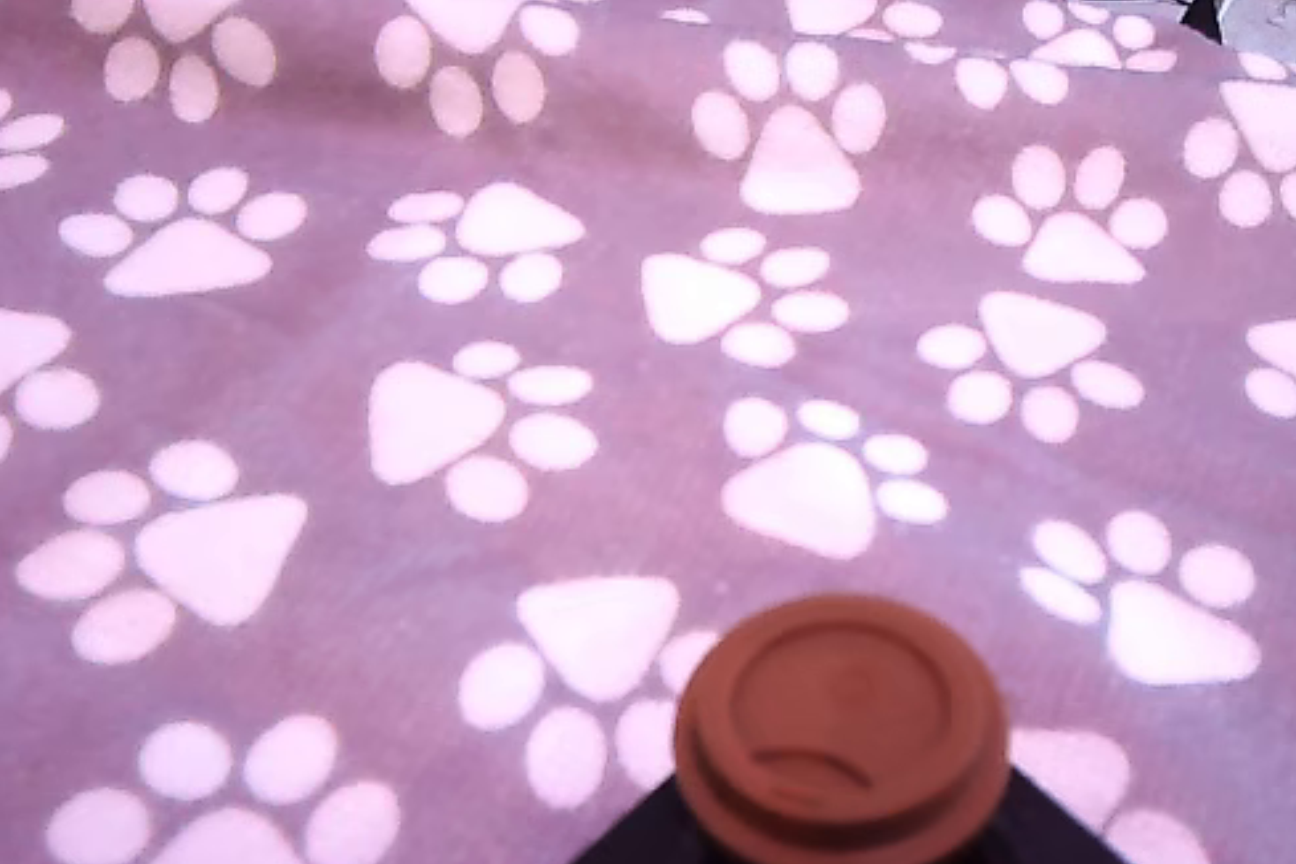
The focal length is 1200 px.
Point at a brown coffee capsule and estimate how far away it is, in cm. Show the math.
Location: (838, 722)
Edge pixels: (699, 671), (957, 847)
Span in pixels = sqrt((957 - 699)^2 + (847 - 671)^2) = 312 px
True span ≈ 2.7 cm
Depth = focal length * true span / span in pixels = 1200 * 2.7 / 312 = 10.4 cm
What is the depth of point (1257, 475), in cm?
17.4
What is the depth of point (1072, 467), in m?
0.17
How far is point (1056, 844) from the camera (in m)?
0.10
